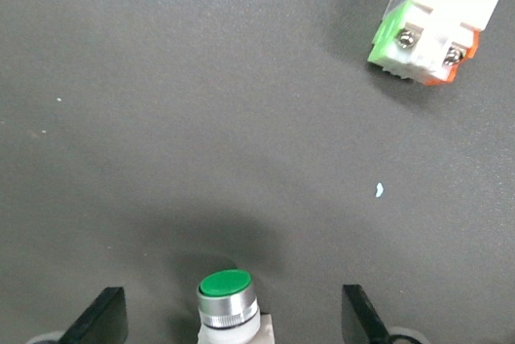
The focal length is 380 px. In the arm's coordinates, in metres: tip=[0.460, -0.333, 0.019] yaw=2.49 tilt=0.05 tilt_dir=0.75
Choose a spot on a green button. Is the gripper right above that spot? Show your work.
Green button: pixel (227, 282)
Where the gripper would land: (235, 310)
Error right in the picture ≈ -0.004 m
Error up in the picture ≈ 0.009 m
Picture right, in the arm's axes = (cos(yaw), sin(yaw)) = (cos(2.49), sin(2.49)) = (-0.795, 0.606)
Picture up, in the arm's axes = (-sin(yaw), cos(yaw)) = (-0.606, -0.795)
Move = error right × picture right + error up × picture up = -0.004 × (-0.795, 0.606) + 0.009 × (-0.606, -0.795) = (-0.002, -0.010) m
New position = tip + move = (0.460, -0.333) + (-0.002, -0.010) = (0.458, -0.343) m
Distance to move = √((-0.002)² + (-0.010)²) = 0.010 m
Lined up (within 0.02 m)? 0.010 < 0.02, so yes
